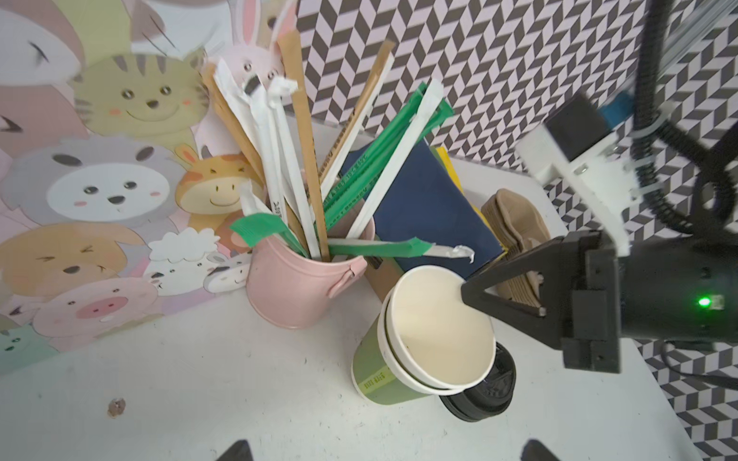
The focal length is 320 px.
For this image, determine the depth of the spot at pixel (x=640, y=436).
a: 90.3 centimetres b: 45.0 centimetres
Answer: b
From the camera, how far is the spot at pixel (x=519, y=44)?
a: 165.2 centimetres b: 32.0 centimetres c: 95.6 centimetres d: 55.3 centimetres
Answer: d
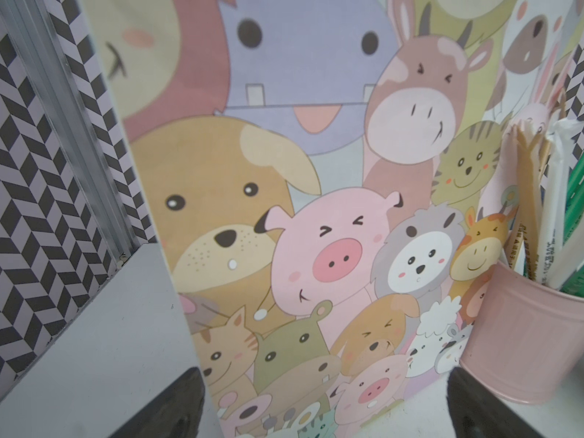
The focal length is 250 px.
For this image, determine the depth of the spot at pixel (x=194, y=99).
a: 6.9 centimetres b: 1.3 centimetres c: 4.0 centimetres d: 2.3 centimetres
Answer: a
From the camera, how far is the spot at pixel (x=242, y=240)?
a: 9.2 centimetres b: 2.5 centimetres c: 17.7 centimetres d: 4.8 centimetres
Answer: a
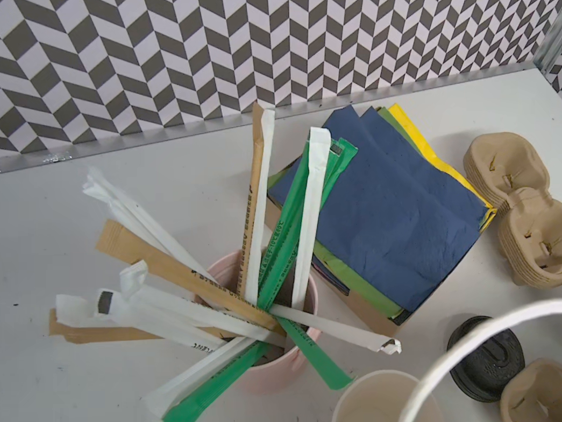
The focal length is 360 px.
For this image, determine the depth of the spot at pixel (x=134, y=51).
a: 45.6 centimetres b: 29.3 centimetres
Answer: a
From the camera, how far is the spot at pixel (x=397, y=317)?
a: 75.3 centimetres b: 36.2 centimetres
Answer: b
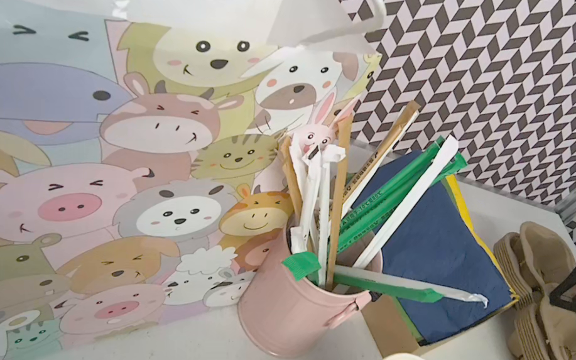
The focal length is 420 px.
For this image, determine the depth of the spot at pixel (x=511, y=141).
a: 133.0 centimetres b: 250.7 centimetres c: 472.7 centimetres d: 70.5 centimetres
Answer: d
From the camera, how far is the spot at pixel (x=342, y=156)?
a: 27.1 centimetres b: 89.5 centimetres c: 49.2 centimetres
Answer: a
